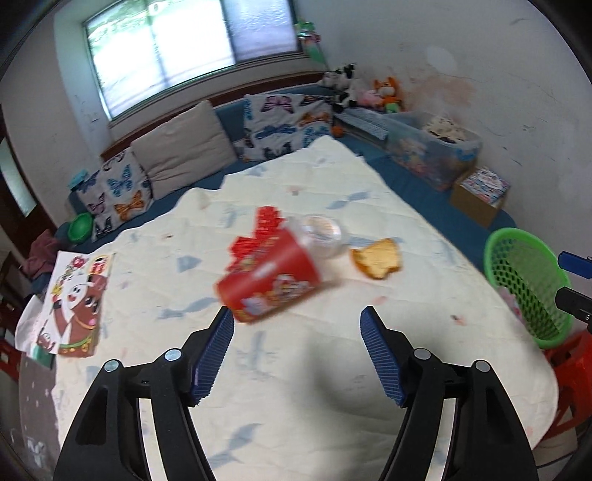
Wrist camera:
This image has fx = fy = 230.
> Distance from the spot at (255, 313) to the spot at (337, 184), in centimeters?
29.9 cm
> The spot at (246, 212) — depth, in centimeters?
41.1 cm
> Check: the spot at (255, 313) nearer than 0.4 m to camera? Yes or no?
yes
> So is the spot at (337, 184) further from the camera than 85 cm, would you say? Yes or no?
no
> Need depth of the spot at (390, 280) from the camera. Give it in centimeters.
27.0 cm
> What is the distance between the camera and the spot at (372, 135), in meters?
1.159 m
